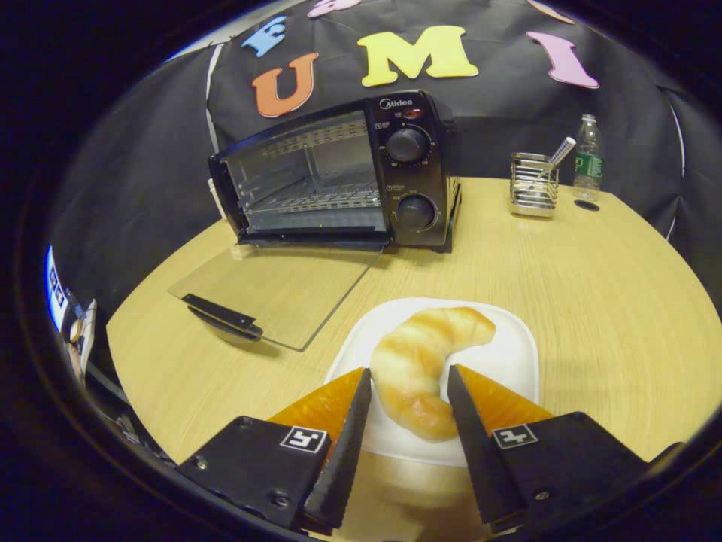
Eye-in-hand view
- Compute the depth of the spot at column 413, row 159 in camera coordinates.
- Approximately 19.2 centimeters.
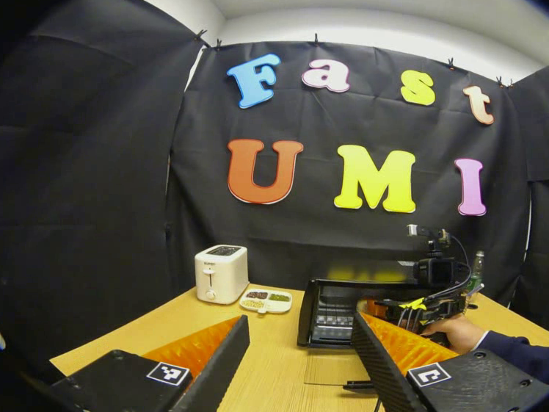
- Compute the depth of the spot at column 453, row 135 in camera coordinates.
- Approximately 84.3 centimeters.
